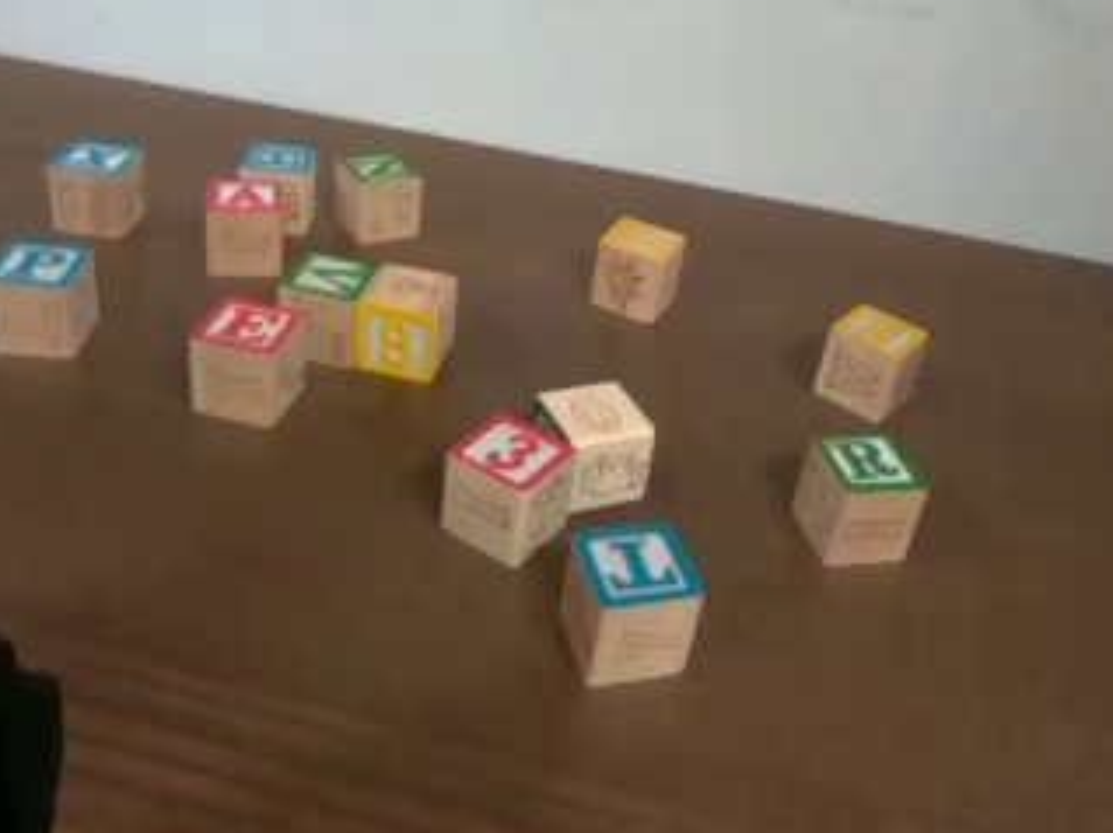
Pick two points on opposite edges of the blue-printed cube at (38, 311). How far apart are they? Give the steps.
Physical span ≈ 4.1 cm
Edge pixels: (38, 243), (38, 355)
Span in the image = 355 − 243 = 112 px
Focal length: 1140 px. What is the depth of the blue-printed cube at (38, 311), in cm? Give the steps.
Distance = focal length × physical span / span in the image = 1140 × 4.1 / 112 = 41.7 cm
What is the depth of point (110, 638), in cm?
30.7
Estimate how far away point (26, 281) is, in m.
0.397
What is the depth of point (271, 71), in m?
0.638
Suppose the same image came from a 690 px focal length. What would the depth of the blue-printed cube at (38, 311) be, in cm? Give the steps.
Distance = focal length × physical span / span in the image = 690 × 4.1 / 112 = 25.3 cm
